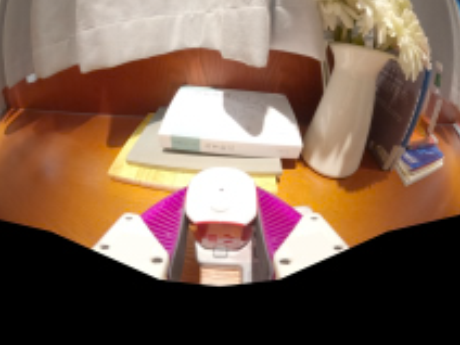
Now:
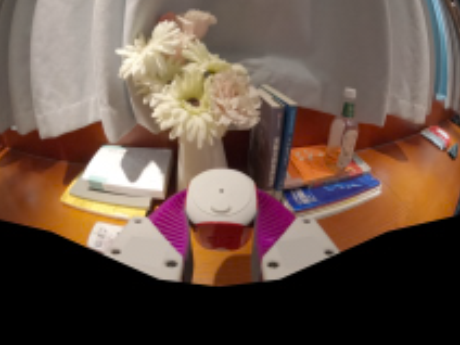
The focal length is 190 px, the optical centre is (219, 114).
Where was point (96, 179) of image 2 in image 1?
[185, 133]
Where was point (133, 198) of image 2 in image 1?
[253, 160]
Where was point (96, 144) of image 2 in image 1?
[169, 86]
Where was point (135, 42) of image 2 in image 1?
out of view
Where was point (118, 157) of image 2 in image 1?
[216, 101]
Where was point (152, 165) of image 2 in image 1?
[274, 113]
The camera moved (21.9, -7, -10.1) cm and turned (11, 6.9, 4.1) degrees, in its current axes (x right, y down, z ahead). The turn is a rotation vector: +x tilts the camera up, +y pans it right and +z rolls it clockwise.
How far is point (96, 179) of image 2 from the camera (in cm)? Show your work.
Match in image 1: (185, 133)
Lens distortion: too large to triangulate
Depth by eye ≈ 36.5 cm
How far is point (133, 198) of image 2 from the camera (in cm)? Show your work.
Match in image 1: (253, 160)
Lens distortion: too large to triangulate
Depth by eye ≈ 36.8 cm
